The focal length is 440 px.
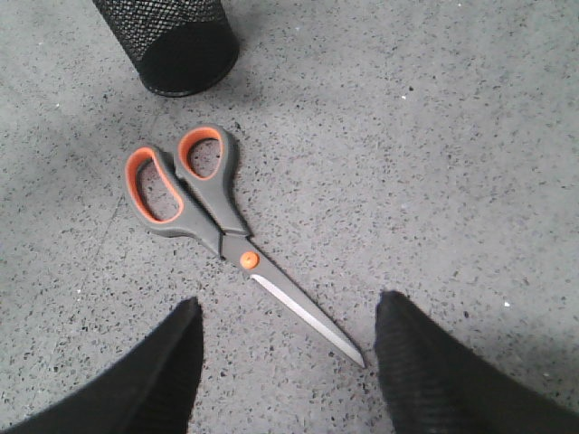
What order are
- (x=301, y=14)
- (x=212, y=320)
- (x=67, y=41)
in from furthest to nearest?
1. (x=67, y=41)
2. (x=301, y=14)
3. (x=212, y=320)

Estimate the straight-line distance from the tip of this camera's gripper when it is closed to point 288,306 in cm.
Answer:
11.4

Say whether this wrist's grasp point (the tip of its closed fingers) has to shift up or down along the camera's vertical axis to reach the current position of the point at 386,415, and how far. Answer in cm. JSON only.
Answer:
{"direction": "down", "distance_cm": 6.1}

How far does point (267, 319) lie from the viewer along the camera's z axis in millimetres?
233

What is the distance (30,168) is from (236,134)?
0.519 feet

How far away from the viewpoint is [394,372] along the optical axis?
0.328ft

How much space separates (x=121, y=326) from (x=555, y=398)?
0.216 metres

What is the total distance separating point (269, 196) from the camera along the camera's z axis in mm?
272

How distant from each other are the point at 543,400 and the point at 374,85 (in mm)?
258

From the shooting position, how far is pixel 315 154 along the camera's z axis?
0.281m

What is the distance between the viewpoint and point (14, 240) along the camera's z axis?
0.976 ft

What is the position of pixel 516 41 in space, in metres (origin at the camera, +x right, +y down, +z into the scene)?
(0.147, -0.109, 0.294)

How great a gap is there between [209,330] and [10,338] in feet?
0.402

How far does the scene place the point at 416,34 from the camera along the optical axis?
316 mm

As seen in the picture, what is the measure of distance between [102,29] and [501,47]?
0.330 metres

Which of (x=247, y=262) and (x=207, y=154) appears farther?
(x=207, y=154)

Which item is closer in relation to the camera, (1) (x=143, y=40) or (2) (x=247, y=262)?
(2) (x=247, y=262)

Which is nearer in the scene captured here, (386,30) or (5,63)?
(386,30)

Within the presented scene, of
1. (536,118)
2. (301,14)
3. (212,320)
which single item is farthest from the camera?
(301,14)

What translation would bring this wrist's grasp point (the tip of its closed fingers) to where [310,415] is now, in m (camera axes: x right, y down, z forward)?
(0.008, 0.064, 0.088)

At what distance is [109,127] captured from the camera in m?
0.333

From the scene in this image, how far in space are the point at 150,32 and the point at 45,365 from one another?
0.716 ft

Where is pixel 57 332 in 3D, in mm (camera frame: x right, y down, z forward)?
(-134, 71, 255)

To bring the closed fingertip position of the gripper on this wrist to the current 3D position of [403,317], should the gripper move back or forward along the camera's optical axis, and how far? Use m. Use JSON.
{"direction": "back", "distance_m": 0.021}

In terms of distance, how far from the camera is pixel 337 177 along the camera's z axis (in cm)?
26.8

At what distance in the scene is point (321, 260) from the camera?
243 mm

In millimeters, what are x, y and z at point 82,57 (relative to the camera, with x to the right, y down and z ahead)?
(-181, -130, 385)
